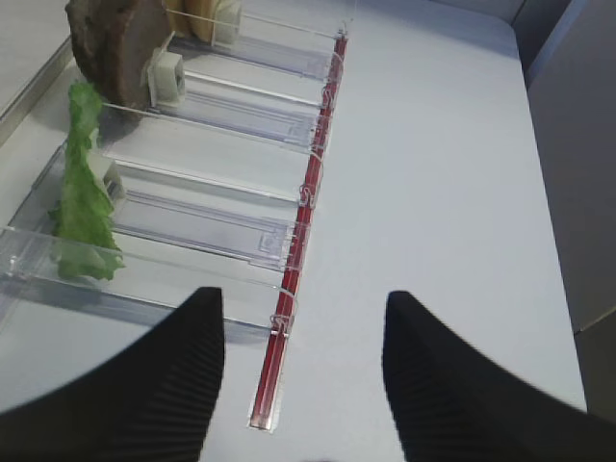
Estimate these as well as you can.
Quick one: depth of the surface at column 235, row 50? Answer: 46.6 cm
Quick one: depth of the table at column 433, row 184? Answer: 39.7 cm
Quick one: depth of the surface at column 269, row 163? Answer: 38.2 cm
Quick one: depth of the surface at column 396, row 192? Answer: 38.5 cm
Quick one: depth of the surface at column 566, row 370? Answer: 31.4 cm
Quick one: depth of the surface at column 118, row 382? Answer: 7.4 cm
